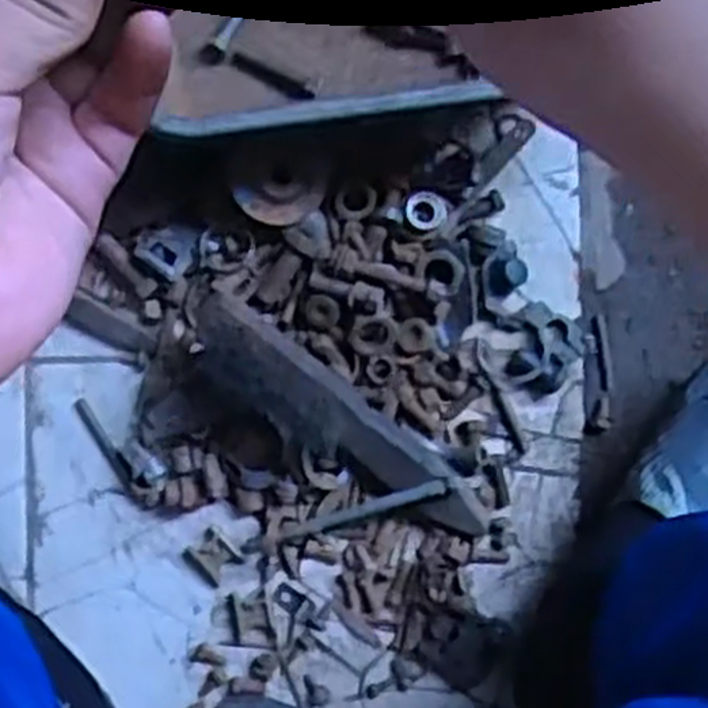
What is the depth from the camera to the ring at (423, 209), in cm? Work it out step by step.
Edge pixels: (403, 211), (448, 211)
Actual size parallel to the image plane ≈ 3.2 cm
Size in pixels = 448 - 403 = 45 px
Focal length ≈ 1080 px
Distance from the camera = focal length × actual size / size in pixels = 1080 × 3.2 / 45 = 76.8 cm
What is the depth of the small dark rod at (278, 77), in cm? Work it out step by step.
Edge pixels: (231, 60), (315, 97)
Actual size parallel to the image plane ≈ 6.5 cm
Size in pixels = √((315 - 231)² + (97 - 60)²) = 92 px
Distance from the camera = focal length × actual size / size in pixels = 1080 × 6.5 / 92 = 76.3 cm
